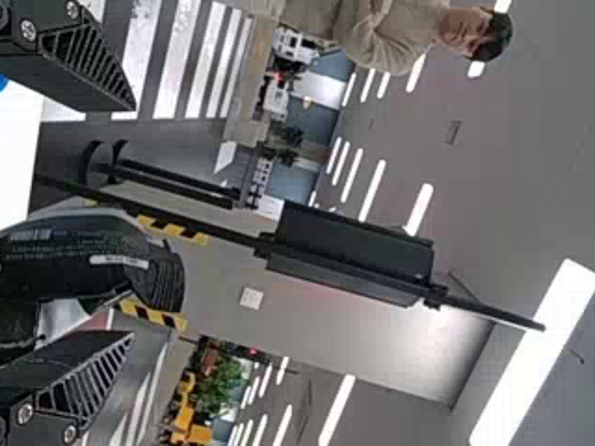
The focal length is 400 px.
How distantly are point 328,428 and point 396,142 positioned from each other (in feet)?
13.05

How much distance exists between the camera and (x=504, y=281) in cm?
261.5

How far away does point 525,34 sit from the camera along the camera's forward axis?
3265 millimetres

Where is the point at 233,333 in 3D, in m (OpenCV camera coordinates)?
(-0.403, 0.690, 2.496)

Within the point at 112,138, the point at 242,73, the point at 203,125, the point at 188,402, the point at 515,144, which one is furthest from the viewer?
the point at 188,402

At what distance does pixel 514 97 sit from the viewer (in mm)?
3156

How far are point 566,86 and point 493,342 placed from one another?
1677 mm

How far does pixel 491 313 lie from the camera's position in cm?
172.3

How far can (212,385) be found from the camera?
7.30 metres

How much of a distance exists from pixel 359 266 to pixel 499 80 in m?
2.66

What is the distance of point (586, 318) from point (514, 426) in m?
0.69

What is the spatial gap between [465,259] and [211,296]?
1976 millimetres

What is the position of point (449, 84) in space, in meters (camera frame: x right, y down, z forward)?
(1.711, -1.576, 4.613)

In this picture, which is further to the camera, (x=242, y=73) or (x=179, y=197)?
(x=242, y=73)

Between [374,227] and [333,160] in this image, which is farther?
[333,160]

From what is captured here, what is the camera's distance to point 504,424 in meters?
2.19

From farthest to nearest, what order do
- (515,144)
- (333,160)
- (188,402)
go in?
(333,160) → (188,402) → (515,144)

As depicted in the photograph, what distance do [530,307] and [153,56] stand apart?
110.21 inches

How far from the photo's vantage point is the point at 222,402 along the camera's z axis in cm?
729.7

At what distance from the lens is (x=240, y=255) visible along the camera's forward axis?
2377 mm

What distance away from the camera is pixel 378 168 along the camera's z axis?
6576mm

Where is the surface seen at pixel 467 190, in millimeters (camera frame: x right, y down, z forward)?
(1439, -278, 3474)
